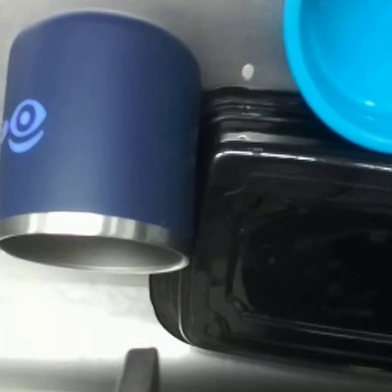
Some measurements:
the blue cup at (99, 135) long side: 4.8 inches
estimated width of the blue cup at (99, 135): 3.2 inches
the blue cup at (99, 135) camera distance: 10.4 inches
